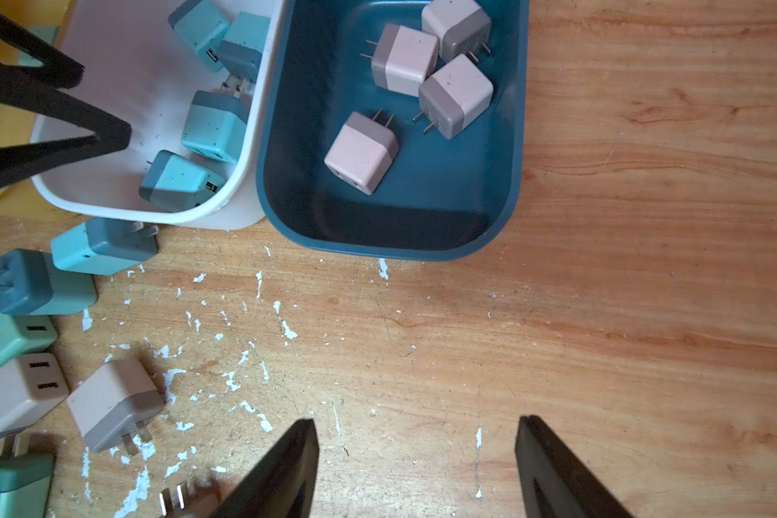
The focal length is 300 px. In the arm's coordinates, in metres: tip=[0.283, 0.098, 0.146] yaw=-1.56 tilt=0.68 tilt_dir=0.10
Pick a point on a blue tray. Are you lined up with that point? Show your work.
Blue tray: at (413, 219)
Going straight down, the gripper lands at: (429, 374)
Gap right in the image ≈ -0.013 m
Gap up in the image ≈ 0.113 m
Image right, in the arm's axes = (cos(yaw), sin(yaw)) = (cos(-1.56), sin(-1.56)) = (0.011, -1.000)
Image up, in the arm's axes = (-sin(yaw), cos(yaw)) = (1.000, 0.011)
Move = gap right × image right + gap up × image up = -0.013 × (0.011, -1.000) + 0.113 × (1.000, 0.011) = (0.113, 0.014) m
New position = tip + move = (0.283, 0.098) + (0.113, 0.014) = (0.396, 0.112) m
Length of the move = √(0.113² + 0.014²) = 0.114 m
Lined up (within 0.02 m)? 0.114 ≥ 0.02, so no
